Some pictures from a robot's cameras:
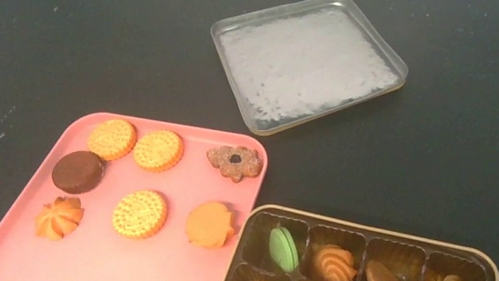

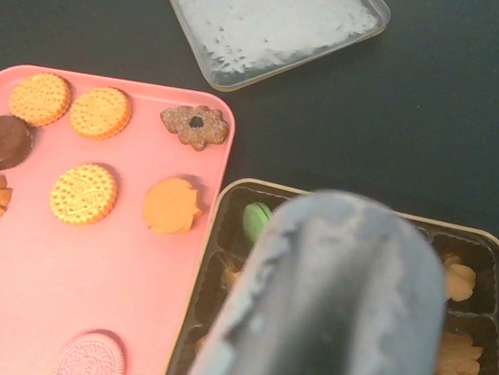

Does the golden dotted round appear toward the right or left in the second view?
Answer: left
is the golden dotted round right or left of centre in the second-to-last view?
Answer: left
